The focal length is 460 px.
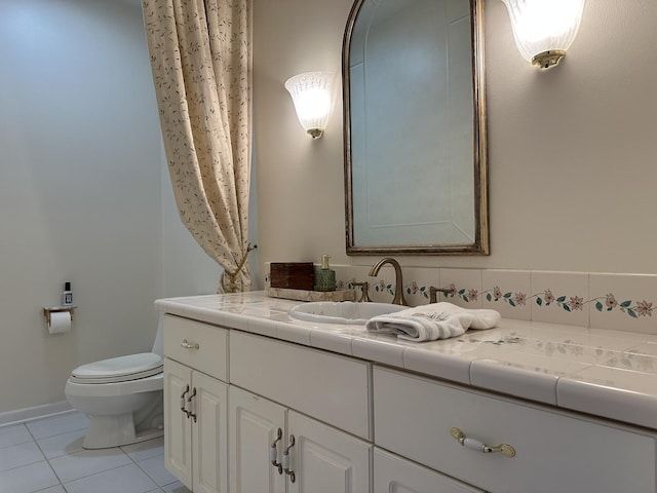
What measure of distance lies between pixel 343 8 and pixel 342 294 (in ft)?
3.81

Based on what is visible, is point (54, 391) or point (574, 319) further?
point (54, 391)

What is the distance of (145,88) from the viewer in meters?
3.24

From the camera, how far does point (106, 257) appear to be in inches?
121

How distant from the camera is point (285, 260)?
2.21 metres

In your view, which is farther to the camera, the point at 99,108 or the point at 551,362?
the point at 99,108

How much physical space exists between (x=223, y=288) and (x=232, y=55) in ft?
3.75

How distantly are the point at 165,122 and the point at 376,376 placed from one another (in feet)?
5.12

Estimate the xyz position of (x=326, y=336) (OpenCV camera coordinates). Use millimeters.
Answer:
(-4, 219, 1129)

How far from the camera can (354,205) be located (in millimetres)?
1840

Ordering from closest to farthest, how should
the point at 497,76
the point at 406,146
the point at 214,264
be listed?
the point at 497,76 < the point at 406,146 < the point at 214,264

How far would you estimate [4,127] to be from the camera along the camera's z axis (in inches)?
107

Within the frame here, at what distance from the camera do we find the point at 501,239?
1.38m

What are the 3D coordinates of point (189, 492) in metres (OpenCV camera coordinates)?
(-0.60, 1.06, 1.99)

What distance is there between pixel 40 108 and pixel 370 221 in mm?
2324

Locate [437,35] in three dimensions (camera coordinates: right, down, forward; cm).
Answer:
(36, -70, 154)

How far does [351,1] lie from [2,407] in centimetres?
289

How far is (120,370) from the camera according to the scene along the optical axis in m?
2.39

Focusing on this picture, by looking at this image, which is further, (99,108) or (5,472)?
(99,108)

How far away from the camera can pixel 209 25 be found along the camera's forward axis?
216 centimetres

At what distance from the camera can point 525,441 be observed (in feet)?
2.51

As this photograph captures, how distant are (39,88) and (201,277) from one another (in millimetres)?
1525

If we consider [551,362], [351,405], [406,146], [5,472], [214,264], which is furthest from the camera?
[214,264]
